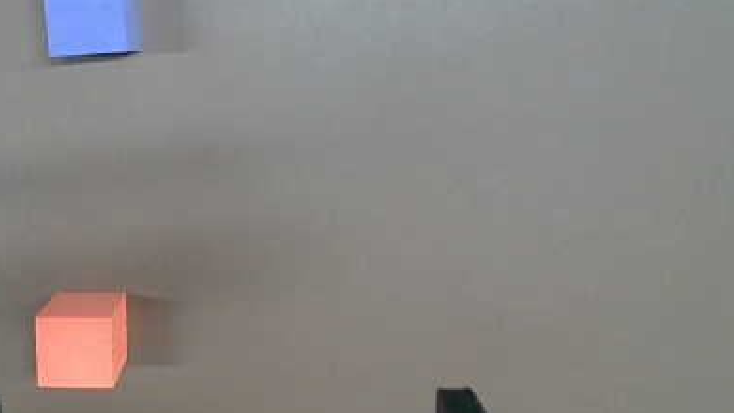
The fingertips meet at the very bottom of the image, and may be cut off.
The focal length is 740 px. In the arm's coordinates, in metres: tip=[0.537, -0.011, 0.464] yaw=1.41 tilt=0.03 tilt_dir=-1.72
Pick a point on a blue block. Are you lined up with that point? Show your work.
Blue block: at (88, 8)
Spot straight below the gripper: (265, 142)
Offset right in the image ≈ -0.129 m
Offset up in the image ≈ 0.111 m
Image right, in the arm's axes = (cos(yaw), sin(yaw)) = (cos(1.41), sin(1.41)) = (0.160, 0.987)
Image up, in the arm's axes = (-sin(yaw), cos(yaw)) = (-0.987, 0.160)
Move = offset right × image right + offset up × image up = -0.129 × (0.160, 0.987) + 0.111 × (-0.987, 0.160) = (-0.130, -0.110) m
Target = tip + move = (0.537, -0.011) + (-0.130, -0.110) = (0.407, -0.121) m
Distance to move = √((-0.130)² + (-0.110)²) = 0.170 m
Lined up (within 0.02 m)? 0.170 ≥ 0.02, so no
